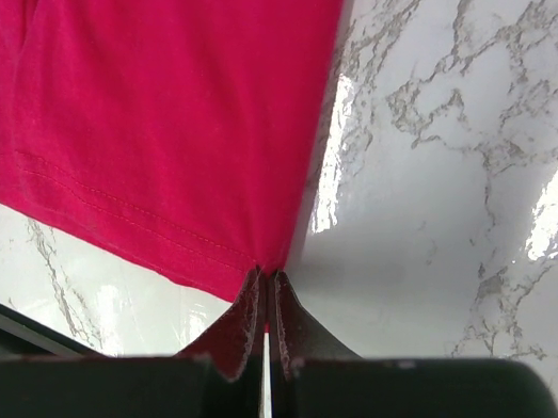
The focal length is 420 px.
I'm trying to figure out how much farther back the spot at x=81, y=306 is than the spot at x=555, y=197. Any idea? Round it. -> About 10 cm.
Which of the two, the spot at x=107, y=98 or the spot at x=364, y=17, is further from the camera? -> The spot at x=107, y=98.
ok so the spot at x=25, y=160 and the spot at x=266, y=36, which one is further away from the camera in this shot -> The spot at x=25, y=160.
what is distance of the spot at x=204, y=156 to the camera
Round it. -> About 15 cm.
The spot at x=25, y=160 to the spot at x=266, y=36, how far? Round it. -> About 13 cm.
